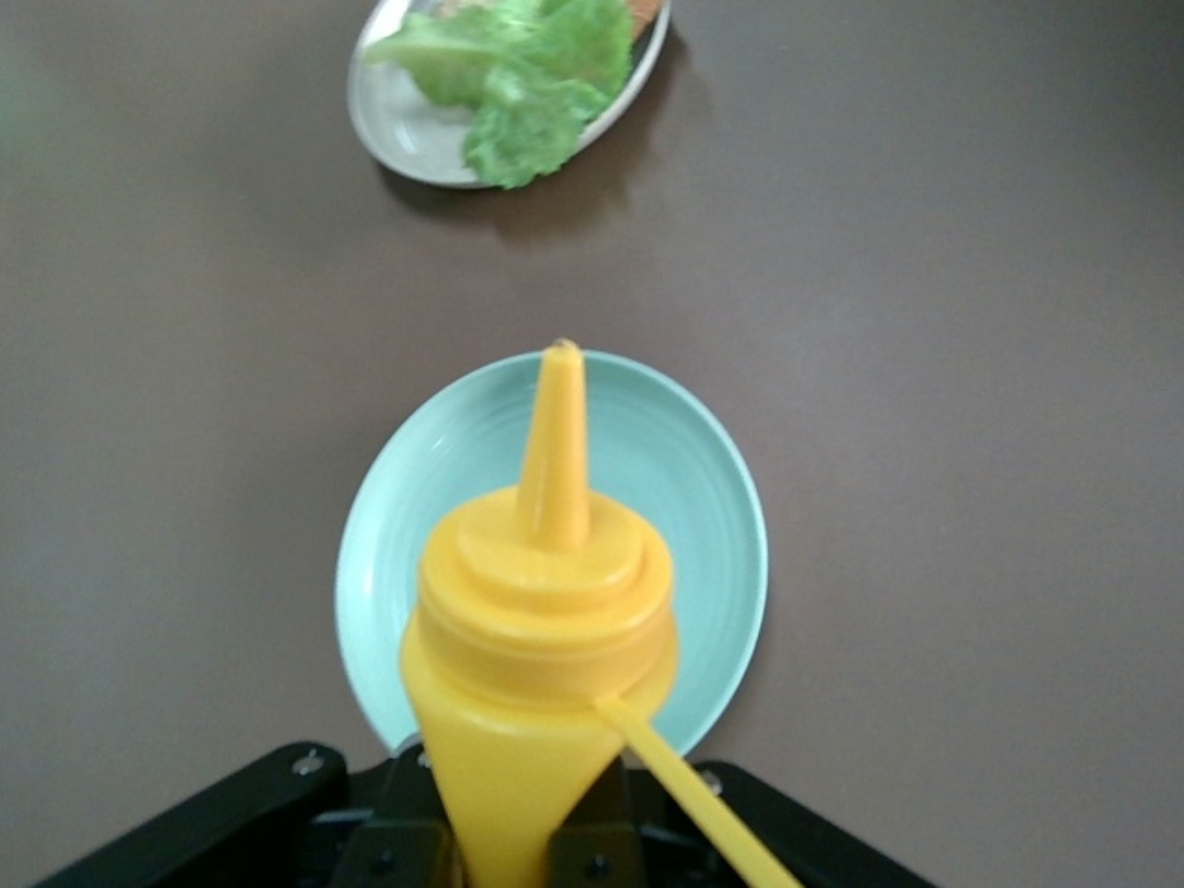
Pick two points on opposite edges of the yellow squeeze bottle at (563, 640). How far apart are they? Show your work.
Actual span ≈ 4.1 cm
Opposite edges: (424, 554), (662, 702)
Span in pixels = √((662 - 424)² + (702 - 554)²) = 280 px
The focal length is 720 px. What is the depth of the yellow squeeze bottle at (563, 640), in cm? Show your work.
Depth = focal length · actual span / span in pixels = 720 · 4.1 / 280 = 10.5 cm
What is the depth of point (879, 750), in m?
0.273
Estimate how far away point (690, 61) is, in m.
0.399
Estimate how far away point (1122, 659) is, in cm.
25.9
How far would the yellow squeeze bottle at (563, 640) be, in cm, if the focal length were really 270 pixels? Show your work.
Depth = focal length · actual span / span in pixels = 270 · 4.1 / 280 = 4.0 cm
